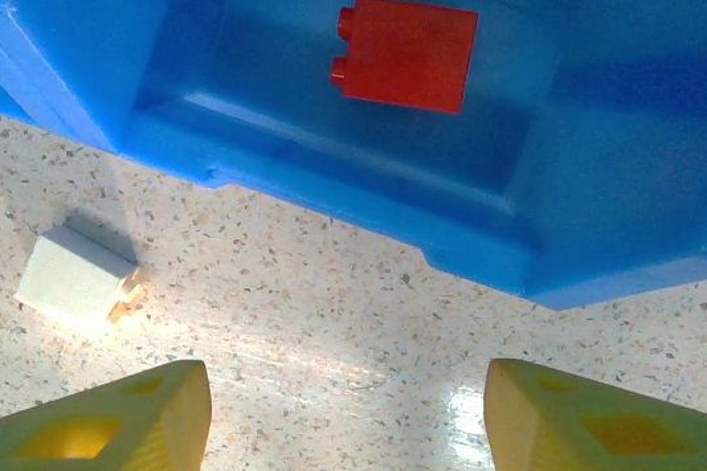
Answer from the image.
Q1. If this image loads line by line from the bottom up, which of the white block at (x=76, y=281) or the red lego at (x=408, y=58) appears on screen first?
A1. the white block

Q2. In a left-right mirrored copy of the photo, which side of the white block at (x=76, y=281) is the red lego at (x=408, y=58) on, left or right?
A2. left

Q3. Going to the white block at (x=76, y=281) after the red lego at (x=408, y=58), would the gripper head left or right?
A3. left

